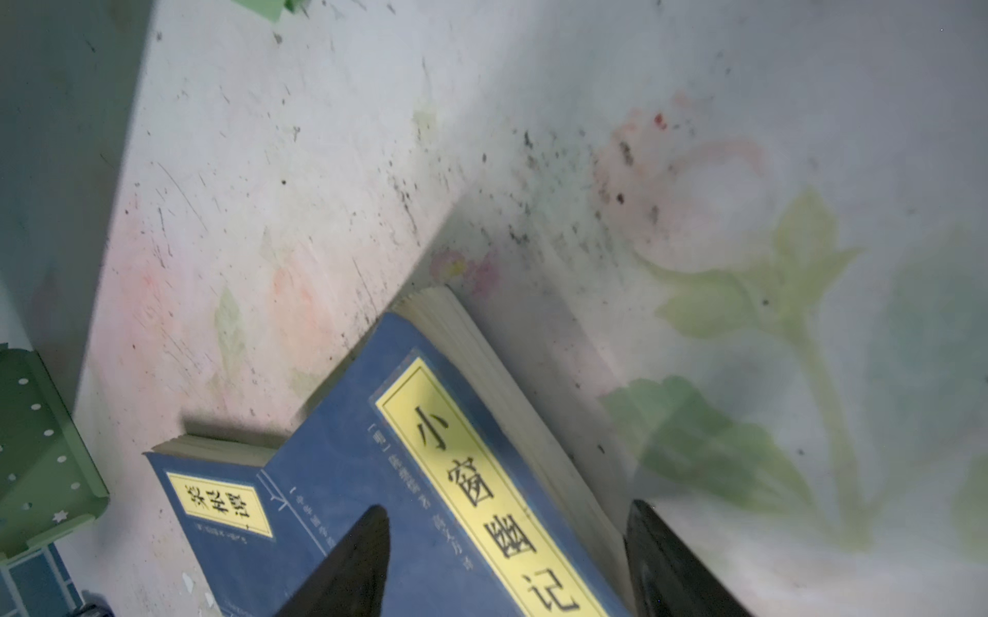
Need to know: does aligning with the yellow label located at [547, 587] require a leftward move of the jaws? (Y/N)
N

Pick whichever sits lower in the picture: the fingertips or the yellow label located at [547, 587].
the yellow label located at [547, 587]

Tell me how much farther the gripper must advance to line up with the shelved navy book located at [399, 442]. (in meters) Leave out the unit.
0.03

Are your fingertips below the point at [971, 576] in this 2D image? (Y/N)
N

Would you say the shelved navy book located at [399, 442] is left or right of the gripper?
left

